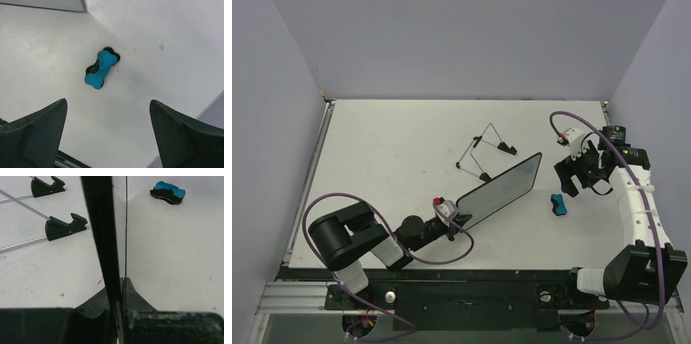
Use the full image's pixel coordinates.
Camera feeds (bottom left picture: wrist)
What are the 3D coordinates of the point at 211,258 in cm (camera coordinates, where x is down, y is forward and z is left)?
(-0.2, 26.2, -17.2)

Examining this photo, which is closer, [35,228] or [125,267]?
[125,267]

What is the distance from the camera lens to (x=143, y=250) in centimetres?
27.6

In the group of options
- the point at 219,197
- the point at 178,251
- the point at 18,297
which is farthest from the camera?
the point at 219,197

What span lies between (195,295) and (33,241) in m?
0.277

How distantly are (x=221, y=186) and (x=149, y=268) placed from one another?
1.170 feet

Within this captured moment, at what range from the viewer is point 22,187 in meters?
0.404

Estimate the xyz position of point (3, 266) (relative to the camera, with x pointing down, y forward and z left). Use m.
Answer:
(0.011, 0.262, 0.165)

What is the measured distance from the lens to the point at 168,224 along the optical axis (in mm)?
317

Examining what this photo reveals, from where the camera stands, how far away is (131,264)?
0.850 feet

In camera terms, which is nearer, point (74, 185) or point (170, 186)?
point (170, 186)

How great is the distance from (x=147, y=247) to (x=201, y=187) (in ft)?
0.909

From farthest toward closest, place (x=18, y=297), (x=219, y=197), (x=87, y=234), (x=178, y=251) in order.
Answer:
(x=219, y=197)
(x=87, y=234)
(x=178, y=251)
(x=18, y=297)

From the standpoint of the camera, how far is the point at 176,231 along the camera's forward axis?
0.304 metres

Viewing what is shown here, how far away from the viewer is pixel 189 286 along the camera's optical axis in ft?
0.758

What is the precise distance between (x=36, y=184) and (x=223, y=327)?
0.419 m

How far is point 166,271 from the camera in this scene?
9.80 inches

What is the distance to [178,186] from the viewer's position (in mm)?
411

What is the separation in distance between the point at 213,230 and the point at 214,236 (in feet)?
0.058

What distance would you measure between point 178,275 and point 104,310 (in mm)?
201

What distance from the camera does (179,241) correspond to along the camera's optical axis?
0.288 meters

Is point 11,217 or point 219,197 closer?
point 11,217

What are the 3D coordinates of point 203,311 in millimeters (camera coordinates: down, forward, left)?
(70, 208, -126)
